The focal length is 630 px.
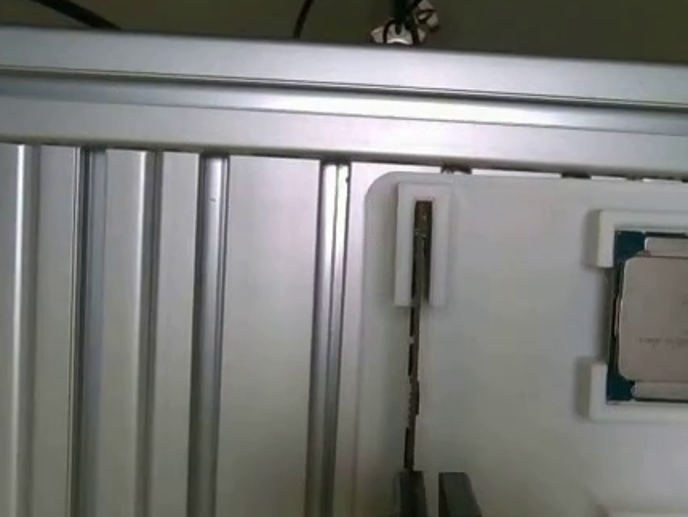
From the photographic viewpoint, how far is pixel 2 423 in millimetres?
215

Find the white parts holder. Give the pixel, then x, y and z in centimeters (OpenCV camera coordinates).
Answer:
(514, 408), at (5.5, 4.8, 19.8)

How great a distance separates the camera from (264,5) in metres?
1.07

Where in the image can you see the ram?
(416,346)

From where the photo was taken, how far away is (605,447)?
0.644 feet

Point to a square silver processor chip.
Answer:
(685, 319)

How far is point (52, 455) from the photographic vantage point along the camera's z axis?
0.706 ft

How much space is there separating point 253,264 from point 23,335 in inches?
3.14

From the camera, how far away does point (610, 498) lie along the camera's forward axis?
0.645 ft

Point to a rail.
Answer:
[354,87]

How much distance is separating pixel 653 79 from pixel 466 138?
65mm

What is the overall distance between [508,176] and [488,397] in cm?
7.1

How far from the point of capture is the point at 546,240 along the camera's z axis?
0.20 meters

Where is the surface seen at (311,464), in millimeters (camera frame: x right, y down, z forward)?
(-11, 69, 212)

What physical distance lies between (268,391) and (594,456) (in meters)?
0.11

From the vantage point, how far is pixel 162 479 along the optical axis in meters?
0.21

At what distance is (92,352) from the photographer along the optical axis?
21.4 cm

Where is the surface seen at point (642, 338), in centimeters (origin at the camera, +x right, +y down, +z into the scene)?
(9.0, 2.4, 18.4)
